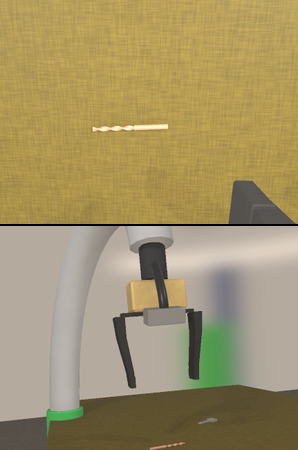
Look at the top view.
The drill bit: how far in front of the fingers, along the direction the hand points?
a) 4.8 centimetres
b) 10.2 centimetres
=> b) 10.2 centimetres
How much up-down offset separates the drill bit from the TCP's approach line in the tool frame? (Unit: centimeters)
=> up: 0.4 centimetres
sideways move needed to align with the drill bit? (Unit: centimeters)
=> right: 0.7 centimetres
